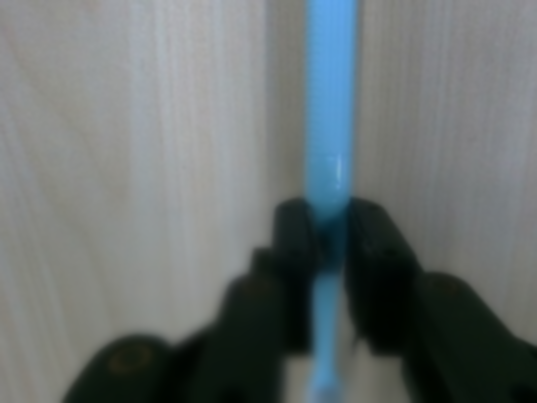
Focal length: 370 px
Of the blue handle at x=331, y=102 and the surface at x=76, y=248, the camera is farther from the surface at x=76, y=248.
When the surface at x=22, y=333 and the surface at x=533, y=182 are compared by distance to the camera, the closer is the surface at x=533, y=182.
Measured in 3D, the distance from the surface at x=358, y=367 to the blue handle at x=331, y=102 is 10.4 cm.
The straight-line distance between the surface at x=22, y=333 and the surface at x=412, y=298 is 14.4 cm.
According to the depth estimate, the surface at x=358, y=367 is 13.8 cm from the camera.
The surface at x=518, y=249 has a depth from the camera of 12.2 cm.
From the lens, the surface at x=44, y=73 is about 11.5 cm away.
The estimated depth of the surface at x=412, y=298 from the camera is 6.7 cm.
